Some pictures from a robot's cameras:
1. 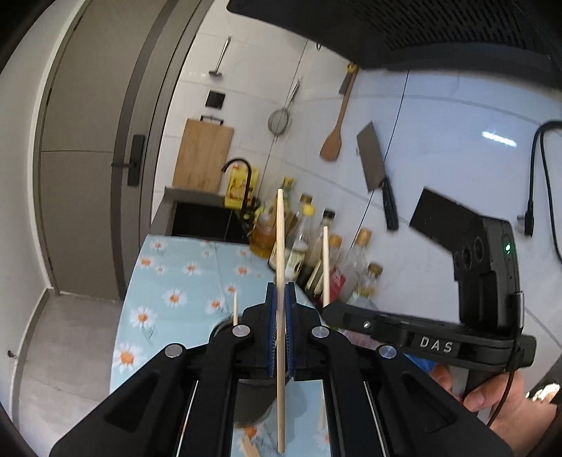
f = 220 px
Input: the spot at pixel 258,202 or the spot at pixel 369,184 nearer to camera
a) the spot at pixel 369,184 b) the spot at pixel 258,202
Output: a) the spot at pixel 369,184
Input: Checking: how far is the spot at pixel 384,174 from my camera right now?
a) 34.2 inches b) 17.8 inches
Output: b) 17.8 inches
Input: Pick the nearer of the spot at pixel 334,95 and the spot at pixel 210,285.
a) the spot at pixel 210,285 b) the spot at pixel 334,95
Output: a) the spot at pixel 210,285
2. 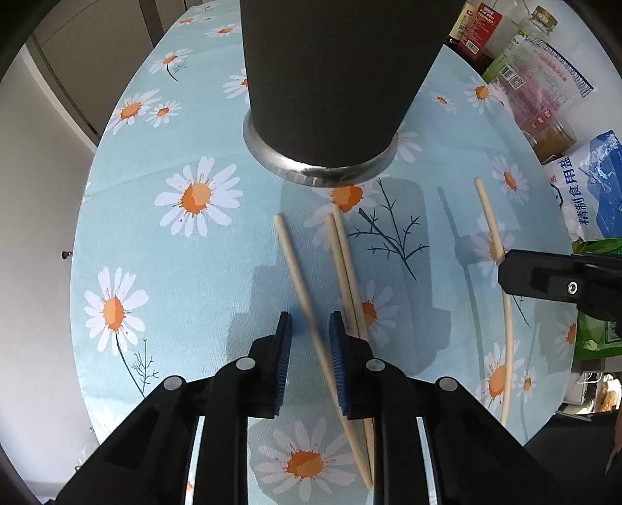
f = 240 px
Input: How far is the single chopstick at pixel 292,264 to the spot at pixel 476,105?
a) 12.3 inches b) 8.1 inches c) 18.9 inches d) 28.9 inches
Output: a) 12.3 inches
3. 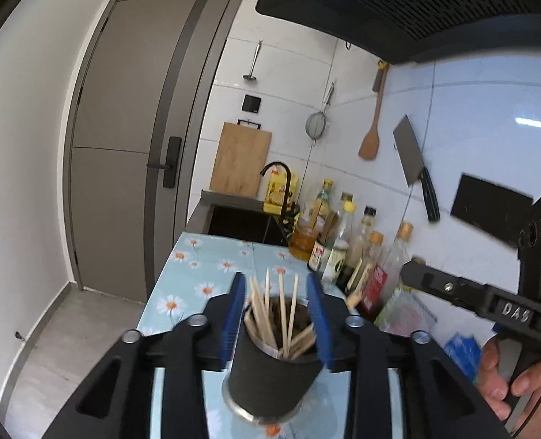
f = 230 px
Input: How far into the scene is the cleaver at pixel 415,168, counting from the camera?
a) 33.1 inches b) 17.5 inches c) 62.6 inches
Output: b) 17.5 inches
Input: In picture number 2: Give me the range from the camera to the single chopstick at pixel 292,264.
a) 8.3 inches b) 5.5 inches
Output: b) 5.5 inches
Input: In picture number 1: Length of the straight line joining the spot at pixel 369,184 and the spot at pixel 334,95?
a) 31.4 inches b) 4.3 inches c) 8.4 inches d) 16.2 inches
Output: d) 16.2 inches
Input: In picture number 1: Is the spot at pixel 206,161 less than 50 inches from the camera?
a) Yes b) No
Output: a) Yes
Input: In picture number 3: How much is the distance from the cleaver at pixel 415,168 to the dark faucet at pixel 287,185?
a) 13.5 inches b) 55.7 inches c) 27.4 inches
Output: c) 27.4 inches
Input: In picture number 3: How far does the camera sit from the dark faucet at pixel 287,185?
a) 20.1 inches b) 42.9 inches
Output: b) 42.9 inches
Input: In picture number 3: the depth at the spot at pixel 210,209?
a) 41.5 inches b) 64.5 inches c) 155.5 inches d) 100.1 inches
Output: a) 41.5 inches
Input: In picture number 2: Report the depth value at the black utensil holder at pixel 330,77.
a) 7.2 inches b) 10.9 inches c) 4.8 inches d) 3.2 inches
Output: d) 3.2 inches
